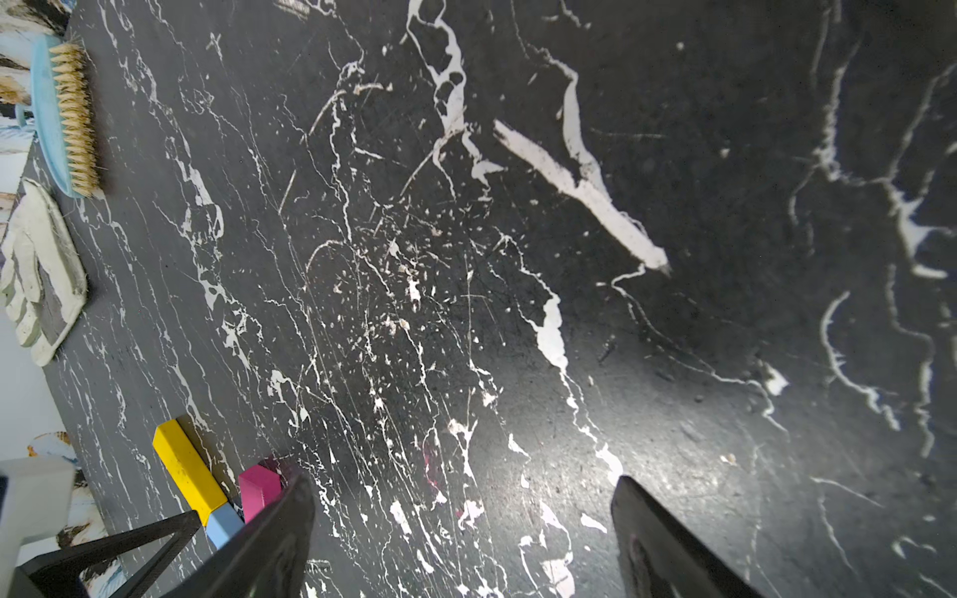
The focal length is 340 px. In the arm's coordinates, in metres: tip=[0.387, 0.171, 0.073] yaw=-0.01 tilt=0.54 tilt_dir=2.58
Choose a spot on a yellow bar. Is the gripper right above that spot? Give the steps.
Yellow bar: pixel (194, 480)
Going straight down, the gripper lands at: (529, 400)
Error right in the picture ~ -0.284 m
Error up in the picture ~ -0.127 m
Picture right, in the arm's axes = (cos(yaw), sin(yaw)) = (cos(-0.01), sin(-0.01)) = (1.000, -0.010)
Picture up, in the arm's axes = (-sin(yaw), cos(yaw)) = (0.010, 1.000)
Move = error right * picture right + error up * picture up = -0.284 * (1.000, -0.010) + (-0.127) * (0.010, 1.000) = (-0.285, -0.124) m
New position = tip + move = (0.387, 0.171) + (-0.285, -0.124) = (0.102, 0.047) m
Length of the move = sqrt((-0.285)**2 + (-0.124)**2) = 0.311 m
Lined up (within 0.02 m)? 0.311 >= 0.02, so no
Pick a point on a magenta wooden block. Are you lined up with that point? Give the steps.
Magenta wooden block: pixel (260, 489)
Going straight down, the gripper lands at: (529, 400)
Error right in the picture ~ -0.185 m
Error up in the picture ~ -0.098 m
Picture right, in the arm's axes = (cos(yaw), sin(yaw)) = (cos(-0.01), sin(-0.01)) = (1.000, -0.010)
Picture up, in the arm's axes = (-sin(yaw), cos(yaw)) = (0.010, 1.000)
Move = error right * picture right + error up * picture up = -0.185 * (1.000, -0.010) + (-0.098) * (0.010, 1.000) = (-0.186, -0.096) m
New position = tip + move = (0.387, 0.171) + (-0.186, -0.096) = (0.201, 0.075) m
Length of the move = sqrt((-0.186)**2 + (-0.096)**2) = 0.209 m
Lined up (within 0.02 m)? 0.209 >= 0.02, so no
